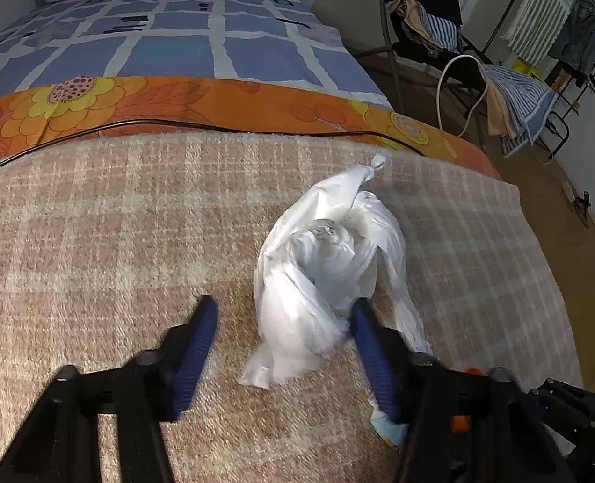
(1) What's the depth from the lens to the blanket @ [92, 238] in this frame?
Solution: 13.1cm
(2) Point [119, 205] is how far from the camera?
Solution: 14.5cm
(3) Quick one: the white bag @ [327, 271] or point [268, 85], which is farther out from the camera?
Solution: point [268, 85]
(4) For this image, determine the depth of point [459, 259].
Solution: 21.6cm
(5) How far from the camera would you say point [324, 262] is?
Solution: 11.8cm
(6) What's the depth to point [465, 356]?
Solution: 16.9cm
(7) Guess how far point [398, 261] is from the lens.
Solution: 14.0cm
